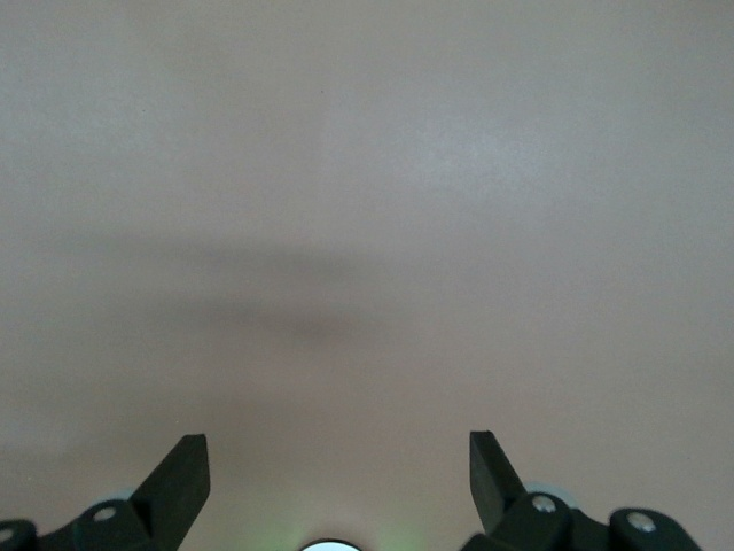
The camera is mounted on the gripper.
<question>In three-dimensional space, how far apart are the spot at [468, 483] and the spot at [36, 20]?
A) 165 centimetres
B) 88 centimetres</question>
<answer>B</answer>
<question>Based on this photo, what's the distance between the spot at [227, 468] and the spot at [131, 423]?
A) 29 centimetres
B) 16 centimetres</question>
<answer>B</answer>
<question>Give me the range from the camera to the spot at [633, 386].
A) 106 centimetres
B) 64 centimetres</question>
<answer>B</answer>
